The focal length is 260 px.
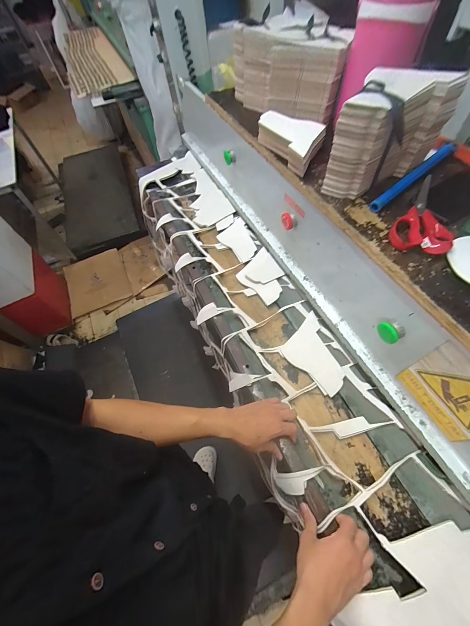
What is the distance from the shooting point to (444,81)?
0.399 m

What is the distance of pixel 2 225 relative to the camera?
5.568ft

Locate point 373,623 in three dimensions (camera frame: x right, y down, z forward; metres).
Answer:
(0.196, 0.442, 0.373)

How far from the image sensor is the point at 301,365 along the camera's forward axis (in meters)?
0.605

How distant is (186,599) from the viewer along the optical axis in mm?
275

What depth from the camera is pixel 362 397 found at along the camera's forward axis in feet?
1.837

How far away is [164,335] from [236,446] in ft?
2.889

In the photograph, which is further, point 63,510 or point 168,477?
point 168,477

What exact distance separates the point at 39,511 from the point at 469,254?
597 millimetres

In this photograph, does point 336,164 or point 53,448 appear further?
point 336,164

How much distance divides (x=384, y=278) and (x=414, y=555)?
476 millimetres

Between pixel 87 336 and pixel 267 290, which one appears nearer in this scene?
pixel 267 290

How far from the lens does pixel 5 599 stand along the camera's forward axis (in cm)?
16.5

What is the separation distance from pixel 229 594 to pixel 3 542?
386 mm

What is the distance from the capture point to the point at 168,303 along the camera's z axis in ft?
6.052

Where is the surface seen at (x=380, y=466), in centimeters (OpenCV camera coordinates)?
(27.9, 29.5, 50.3)

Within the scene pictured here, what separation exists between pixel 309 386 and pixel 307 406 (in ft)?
0.141

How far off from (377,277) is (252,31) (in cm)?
64.9

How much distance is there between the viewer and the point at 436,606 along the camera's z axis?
1.260 ft

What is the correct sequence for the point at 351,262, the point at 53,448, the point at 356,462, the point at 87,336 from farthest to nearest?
the point at 87,336, the point at 351,262, the point at 356,462, the point at 53,448

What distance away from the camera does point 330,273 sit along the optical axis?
626 millimetres

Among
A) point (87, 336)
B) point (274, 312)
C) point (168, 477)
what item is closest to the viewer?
point (168, 477)

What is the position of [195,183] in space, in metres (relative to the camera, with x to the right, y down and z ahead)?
(-0.159, -0.522, 1.058)
